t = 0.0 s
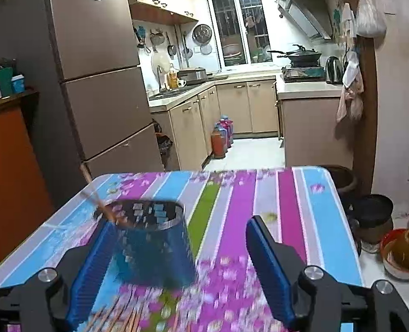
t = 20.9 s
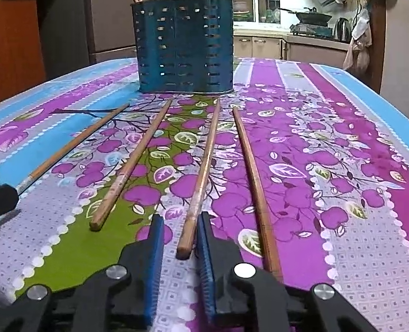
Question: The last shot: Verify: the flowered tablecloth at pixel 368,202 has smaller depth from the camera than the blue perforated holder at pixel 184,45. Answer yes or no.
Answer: yes

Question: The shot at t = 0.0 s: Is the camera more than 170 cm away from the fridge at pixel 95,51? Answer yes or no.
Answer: no

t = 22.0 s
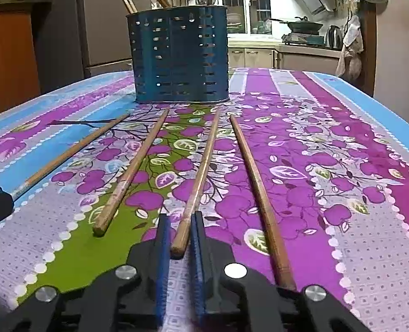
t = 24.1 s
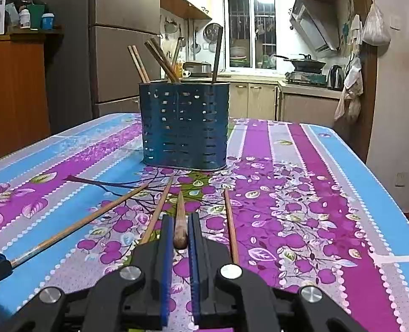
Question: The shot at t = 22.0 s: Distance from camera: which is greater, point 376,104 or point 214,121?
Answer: Point 376,104 lies farther out.

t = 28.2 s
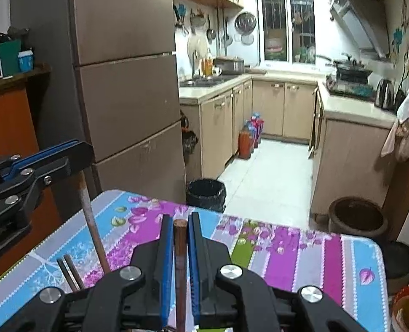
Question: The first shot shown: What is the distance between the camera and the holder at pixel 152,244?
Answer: 34.8 cm.

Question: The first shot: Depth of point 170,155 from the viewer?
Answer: The camera is 199.4 cm from point 170,155.

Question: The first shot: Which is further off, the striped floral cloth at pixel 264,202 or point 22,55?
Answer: Point 22,55 is the more distant one.

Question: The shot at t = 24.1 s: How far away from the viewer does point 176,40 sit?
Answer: 304.7 cm, roughly.

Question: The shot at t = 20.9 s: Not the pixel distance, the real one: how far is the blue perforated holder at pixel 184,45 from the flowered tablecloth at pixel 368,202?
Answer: roughly 29.2 cm

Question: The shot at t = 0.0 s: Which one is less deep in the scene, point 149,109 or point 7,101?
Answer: Point 7,101.

